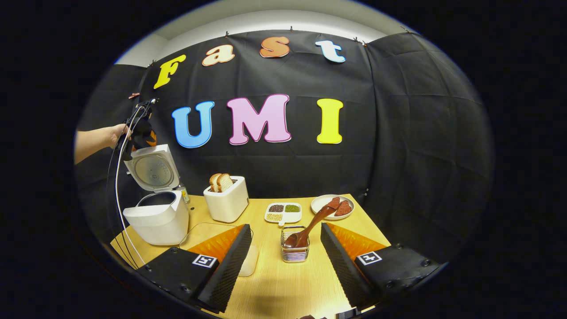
The spot at pixel (289, 236) is at a depth of 34 cm.
By my estimate, the spot at pixel (235, 211) is 54 cm from the camera.
Looking through the camera, the spot at pixel (356, 71) is about 70 cm away.
